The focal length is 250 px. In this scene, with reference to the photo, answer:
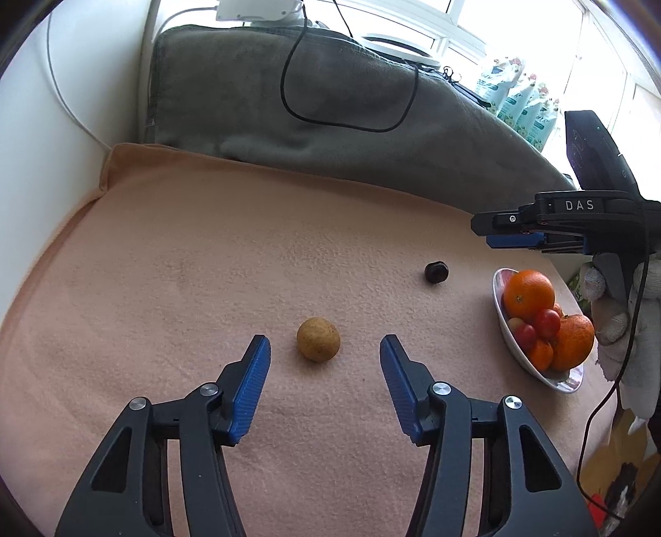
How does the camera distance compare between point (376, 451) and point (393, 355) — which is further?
point (376, 451)

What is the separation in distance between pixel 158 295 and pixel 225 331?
60mm

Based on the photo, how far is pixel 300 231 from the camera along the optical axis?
0.810 feet

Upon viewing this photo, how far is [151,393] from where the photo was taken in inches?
4.31

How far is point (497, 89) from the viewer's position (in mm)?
352

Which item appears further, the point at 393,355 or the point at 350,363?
the point at 350,363

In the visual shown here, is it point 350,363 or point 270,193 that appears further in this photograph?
point 270,193

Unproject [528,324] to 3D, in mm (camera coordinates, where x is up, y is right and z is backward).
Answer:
(-48, 197, -187)

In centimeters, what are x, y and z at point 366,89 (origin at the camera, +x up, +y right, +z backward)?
(21.9, 4.8, -23.9)

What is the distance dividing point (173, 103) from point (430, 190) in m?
0.382

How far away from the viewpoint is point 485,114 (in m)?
0.261

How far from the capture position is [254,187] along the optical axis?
0.280 m

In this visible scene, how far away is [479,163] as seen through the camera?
307 mm

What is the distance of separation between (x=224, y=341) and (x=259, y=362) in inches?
2.53

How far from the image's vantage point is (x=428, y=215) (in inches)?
13.59

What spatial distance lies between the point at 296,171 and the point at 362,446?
0.304m

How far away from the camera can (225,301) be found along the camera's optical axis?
17.1 centimetres

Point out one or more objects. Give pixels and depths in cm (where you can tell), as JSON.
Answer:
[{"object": "grey blanket", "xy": [331, 91], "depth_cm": 23.8}, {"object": "tan round fruit", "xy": [318, 340], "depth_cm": 15.1}, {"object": "black cable", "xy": [282, 91]}, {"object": "peach blanket", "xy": [207, 256], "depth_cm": 19.4}]
